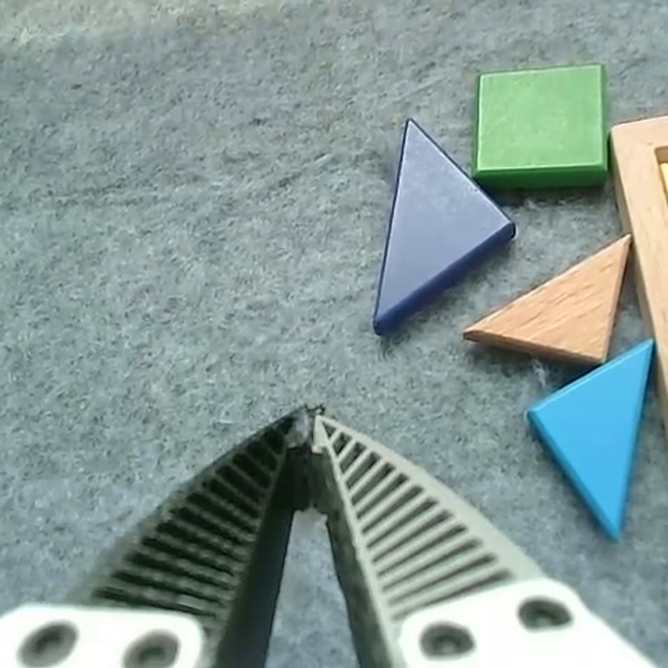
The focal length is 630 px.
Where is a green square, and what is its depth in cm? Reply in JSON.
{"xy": [542, 127], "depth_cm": 16.9}
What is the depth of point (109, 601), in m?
0.079
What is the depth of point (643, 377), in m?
0.144
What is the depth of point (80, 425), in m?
0.187
